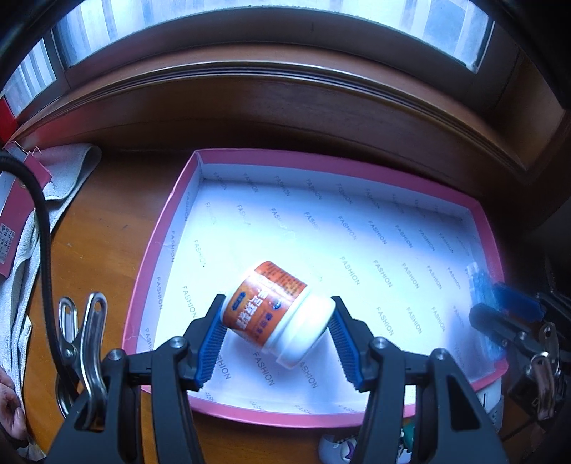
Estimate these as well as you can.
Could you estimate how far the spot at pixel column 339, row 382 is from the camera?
About 11.1 cm
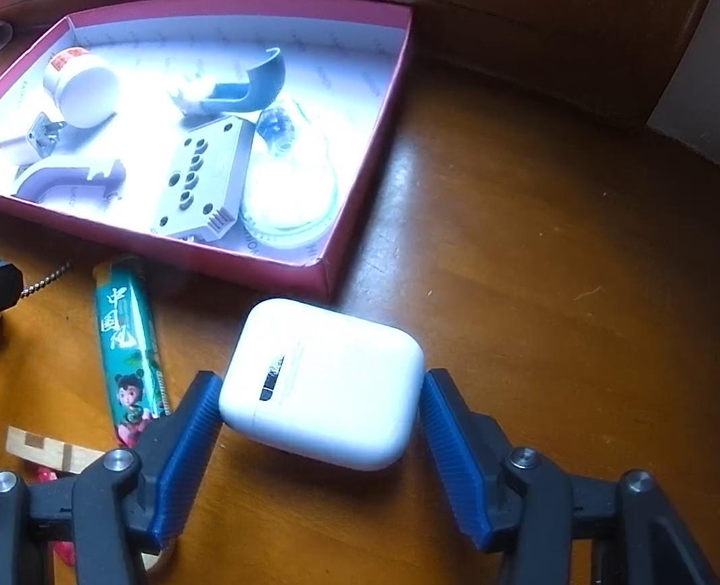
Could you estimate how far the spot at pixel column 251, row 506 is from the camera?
About 12.2 cm
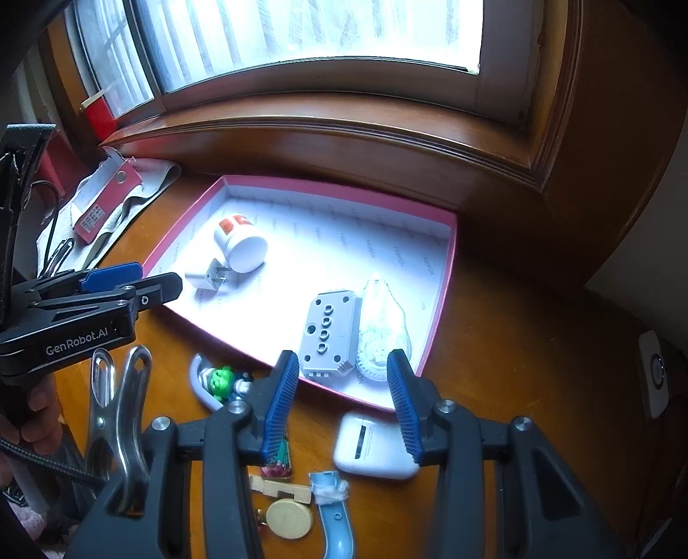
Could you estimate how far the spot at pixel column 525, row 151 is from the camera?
About 16.3 cm
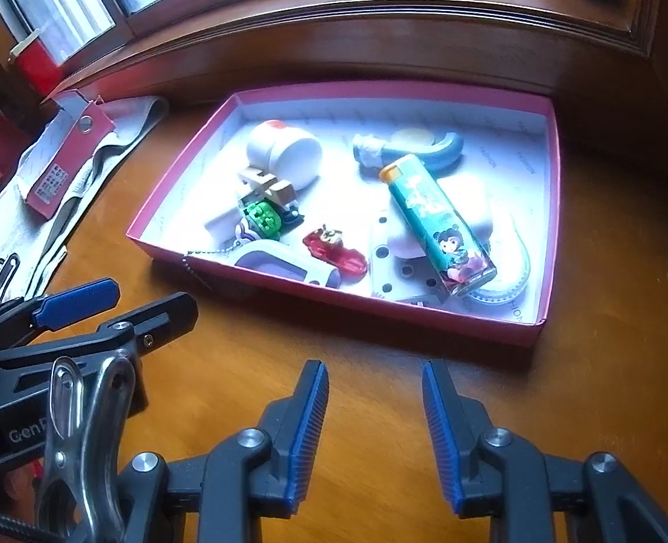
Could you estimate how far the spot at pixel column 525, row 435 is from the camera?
About 13.5 cm
